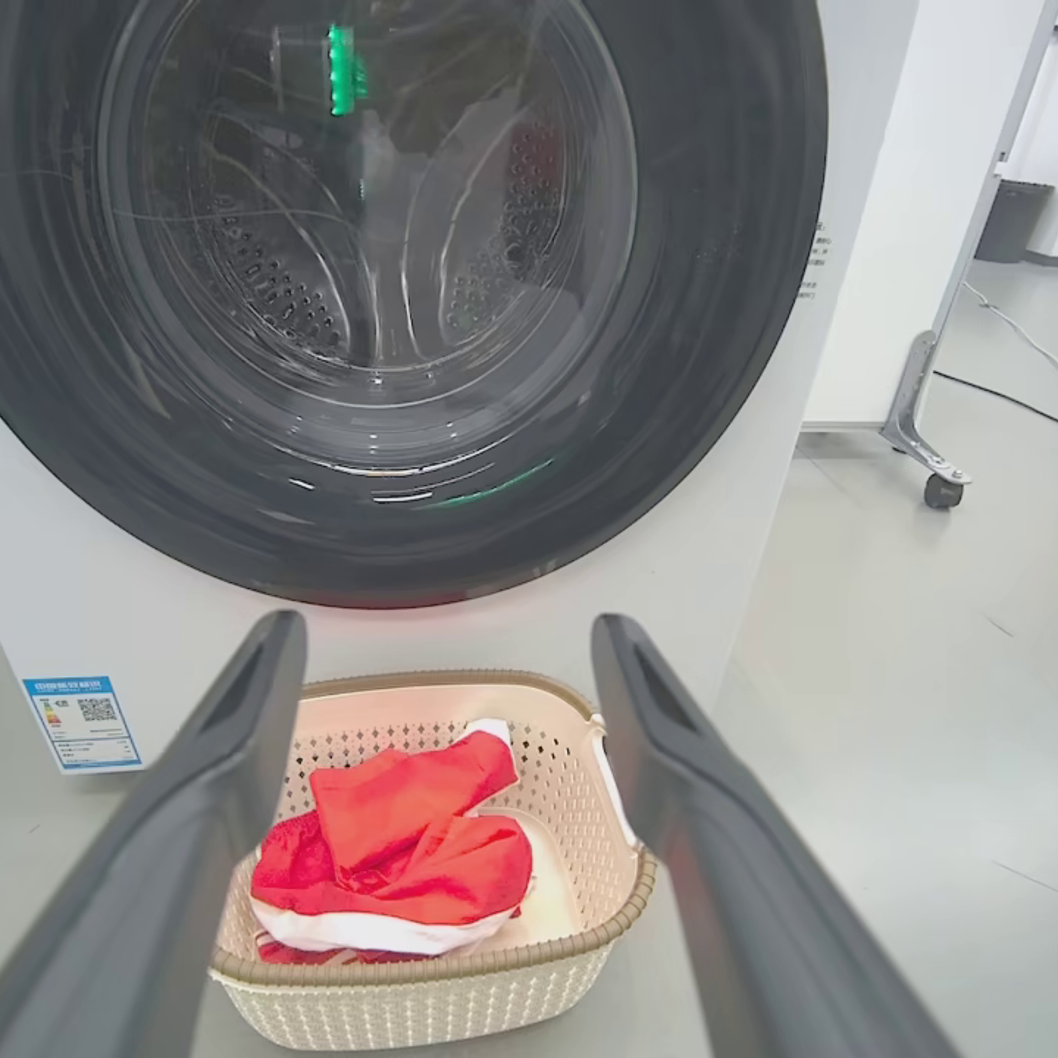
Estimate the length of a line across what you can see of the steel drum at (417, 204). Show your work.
Physical size ≈ 27.5 cm
Edges: (150, 208), (630, 201)
Apparent size = sqrt((630 - 150)^2 + (208 - 201)^2) = 480 px
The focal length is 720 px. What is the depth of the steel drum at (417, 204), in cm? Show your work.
Distance = focal length * physical size / apparent size = 720 * 27.5 / 480 = 41.2 cm
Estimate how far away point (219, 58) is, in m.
0.37
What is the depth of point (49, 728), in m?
0.58
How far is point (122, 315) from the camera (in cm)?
41.2
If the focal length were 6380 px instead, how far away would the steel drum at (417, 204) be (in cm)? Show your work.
Distance = focal length * physical size / apparent size = 6380 * 27.5 / 480 = 365.5 cm
